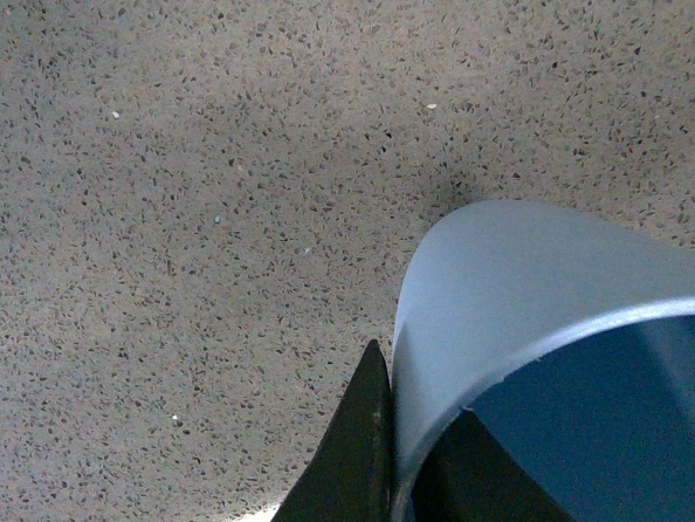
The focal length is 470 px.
Along the camera's viewing axis, point (270, 505) is 8 inches out.
The real-world distance between point (132, 387) and point (659, 100) is approximately 10 inches.
The camera is separated from point (663, 488) by 4 inches.
The distance between the lens and point (467, 174) is 8 inches.
Measured in 3D, the distance from point (116, 89) to point (689, 180) is 10 inches.
Out of point (659, 100) and point (132, 387), the one further from the camera is point (132, 387).
Judging by eye, point (689, 180) is 7 inches from the camera.
